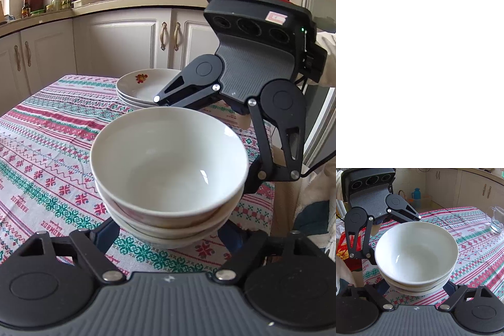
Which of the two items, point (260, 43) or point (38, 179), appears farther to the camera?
point (38, 179)

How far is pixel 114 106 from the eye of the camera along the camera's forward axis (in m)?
0.356

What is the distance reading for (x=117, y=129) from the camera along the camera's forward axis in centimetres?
15.0

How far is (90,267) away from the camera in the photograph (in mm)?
63

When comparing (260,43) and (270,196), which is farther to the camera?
(270,196)

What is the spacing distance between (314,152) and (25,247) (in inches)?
33.24

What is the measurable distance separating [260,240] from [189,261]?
0.315 ft

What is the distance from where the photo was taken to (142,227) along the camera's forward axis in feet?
0.329

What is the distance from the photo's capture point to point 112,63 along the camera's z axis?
94.2 centimetres

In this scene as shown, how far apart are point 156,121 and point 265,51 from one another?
0.123m

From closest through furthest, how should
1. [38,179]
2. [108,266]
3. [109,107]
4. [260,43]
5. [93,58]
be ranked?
1. [108,266]
2. [260,43]
3. [38,179]
4. [109,107]
5. [93,58]

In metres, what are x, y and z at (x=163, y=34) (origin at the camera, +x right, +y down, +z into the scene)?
(-0.022, -0.620, 0.740)

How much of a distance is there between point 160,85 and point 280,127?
31.7cm

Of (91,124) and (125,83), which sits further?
(125,83)

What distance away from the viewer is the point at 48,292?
0.140 ft

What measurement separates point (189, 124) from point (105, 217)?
124 mm

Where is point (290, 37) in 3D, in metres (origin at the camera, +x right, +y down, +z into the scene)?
(0.097, -0.106, 0.103)

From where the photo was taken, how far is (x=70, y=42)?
877mm

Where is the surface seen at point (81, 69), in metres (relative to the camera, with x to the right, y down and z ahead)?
(-0.556, -0.634, 1.036)

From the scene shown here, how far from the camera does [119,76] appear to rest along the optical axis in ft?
3.229

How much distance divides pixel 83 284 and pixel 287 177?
152 millimetres

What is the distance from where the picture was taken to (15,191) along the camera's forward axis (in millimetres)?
198

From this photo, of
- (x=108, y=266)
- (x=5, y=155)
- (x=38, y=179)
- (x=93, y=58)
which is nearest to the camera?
(x=108, y=266)
